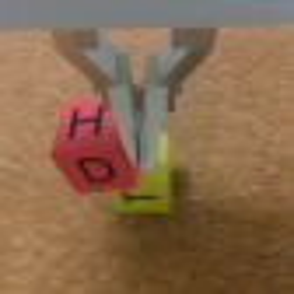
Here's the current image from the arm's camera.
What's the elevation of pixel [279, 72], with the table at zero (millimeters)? roughly 0 mm
